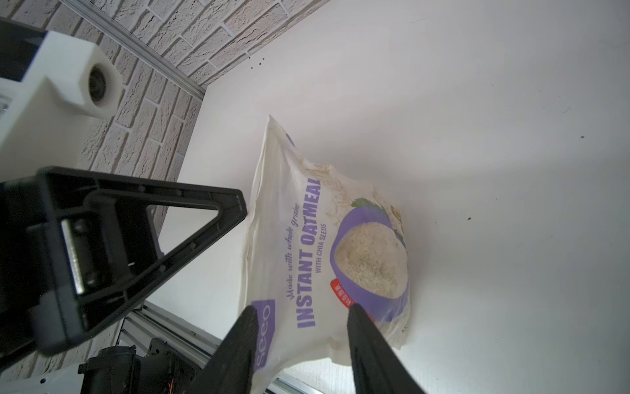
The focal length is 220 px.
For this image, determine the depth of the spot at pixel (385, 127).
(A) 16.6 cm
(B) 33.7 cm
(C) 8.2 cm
B
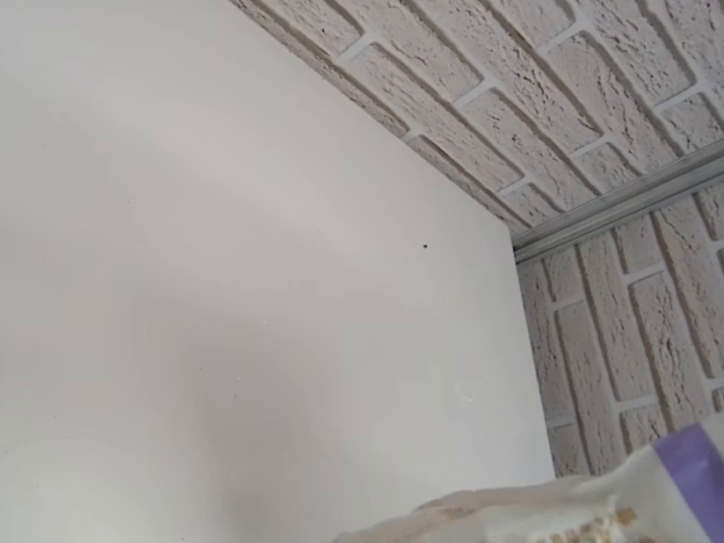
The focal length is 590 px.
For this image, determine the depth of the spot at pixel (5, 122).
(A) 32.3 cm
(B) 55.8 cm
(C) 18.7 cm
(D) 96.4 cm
A
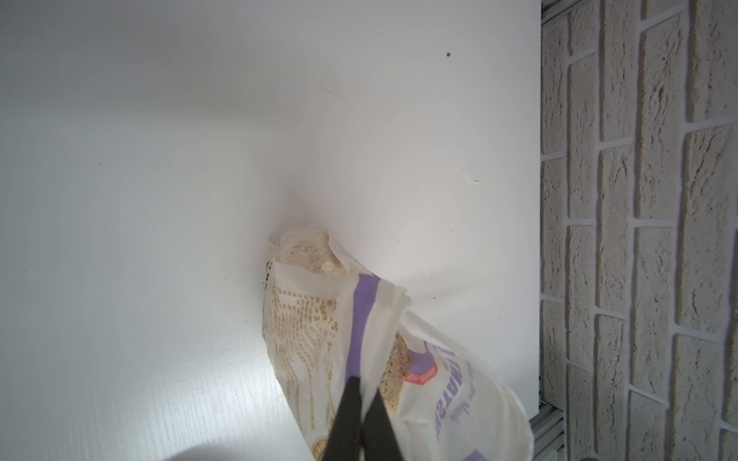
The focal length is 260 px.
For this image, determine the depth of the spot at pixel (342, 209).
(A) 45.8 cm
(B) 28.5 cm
B
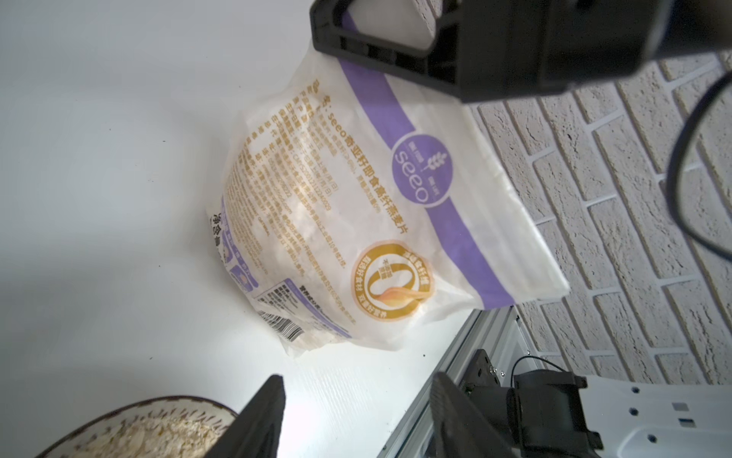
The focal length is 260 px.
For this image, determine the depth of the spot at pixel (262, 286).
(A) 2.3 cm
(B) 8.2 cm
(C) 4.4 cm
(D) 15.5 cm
D
